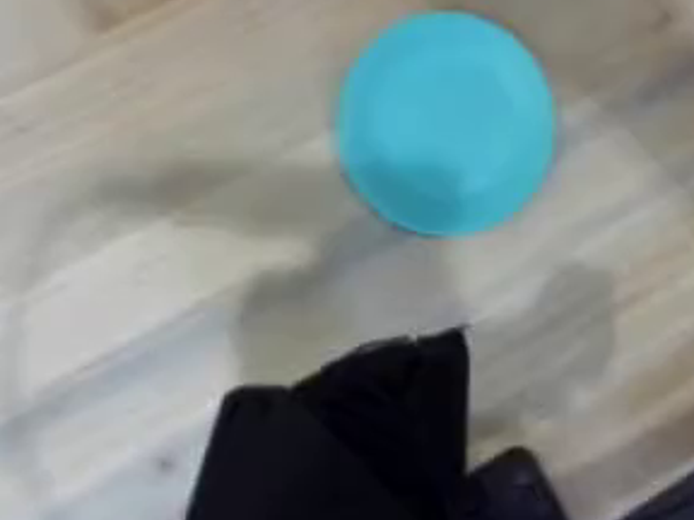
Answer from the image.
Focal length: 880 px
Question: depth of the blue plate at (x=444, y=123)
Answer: roughly 18.0 inches

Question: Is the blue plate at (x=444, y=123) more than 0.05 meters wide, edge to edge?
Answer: yes

